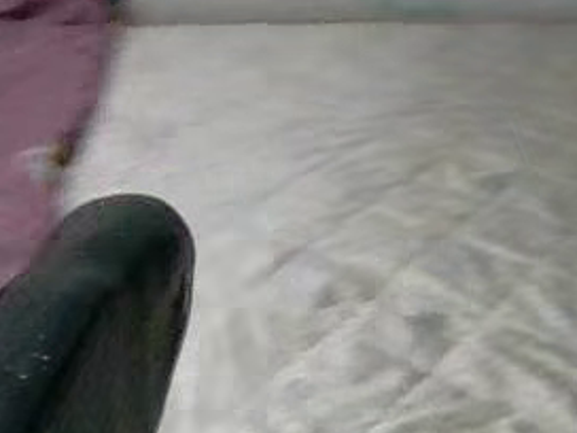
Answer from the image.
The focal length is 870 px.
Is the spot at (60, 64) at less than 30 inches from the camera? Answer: Nope.
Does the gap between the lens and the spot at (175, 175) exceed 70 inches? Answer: Nope.
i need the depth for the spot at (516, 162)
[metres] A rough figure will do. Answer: 0.96 metres.
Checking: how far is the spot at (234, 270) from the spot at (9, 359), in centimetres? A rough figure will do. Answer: 72 centimetres.
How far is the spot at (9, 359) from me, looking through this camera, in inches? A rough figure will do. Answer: 3 inches.
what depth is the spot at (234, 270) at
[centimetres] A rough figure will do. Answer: 79 centimetres.
